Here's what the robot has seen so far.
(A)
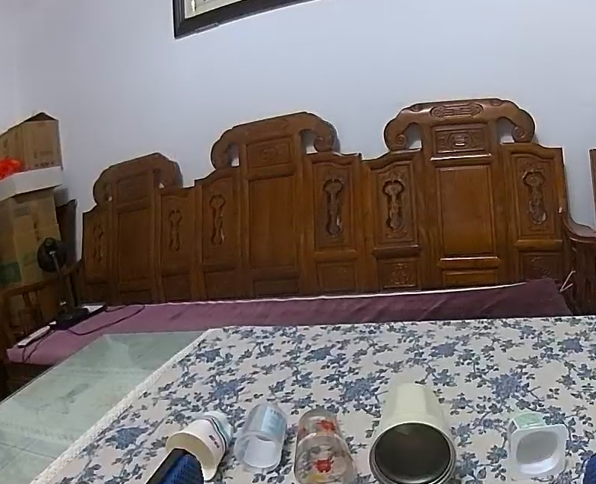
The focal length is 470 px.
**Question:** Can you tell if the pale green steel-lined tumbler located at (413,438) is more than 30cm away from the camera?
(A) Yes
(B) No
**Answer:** A

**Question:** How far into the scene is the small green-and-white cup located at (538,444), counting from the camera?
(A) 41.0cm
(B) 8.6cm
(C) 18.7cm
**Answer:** A

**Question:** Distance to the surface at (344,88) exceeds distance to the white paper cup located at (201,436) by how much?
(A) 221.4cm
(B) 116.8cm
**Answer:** B

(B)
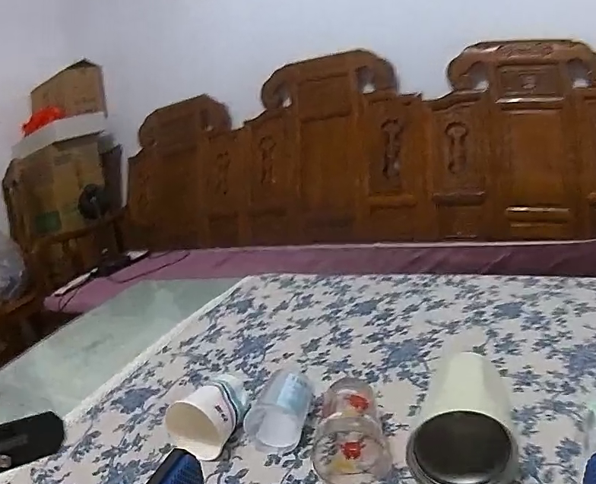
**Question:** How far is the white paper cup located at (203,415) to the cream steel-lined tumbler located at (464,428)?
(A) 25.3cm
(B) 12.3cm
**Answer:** A

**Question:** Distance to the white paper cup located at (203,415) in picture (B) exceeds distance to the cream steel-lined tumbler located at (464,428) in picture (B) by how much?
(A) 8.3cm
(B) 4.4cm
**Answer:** A

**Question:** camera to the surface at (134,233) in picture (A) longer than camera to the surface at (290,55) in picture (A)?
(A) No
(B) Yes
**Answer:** B

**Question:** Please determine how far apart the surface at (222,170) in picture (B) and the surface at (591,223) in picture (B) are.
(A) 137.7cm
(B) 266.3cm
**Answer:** A

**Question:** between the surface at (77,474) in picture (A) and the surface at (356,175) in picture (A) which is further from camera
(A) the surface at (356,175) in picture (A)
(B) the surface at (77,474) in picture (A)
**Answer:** A

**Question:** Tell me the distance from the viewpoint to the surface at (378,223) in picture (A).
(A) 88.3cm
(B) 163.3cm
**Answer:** B

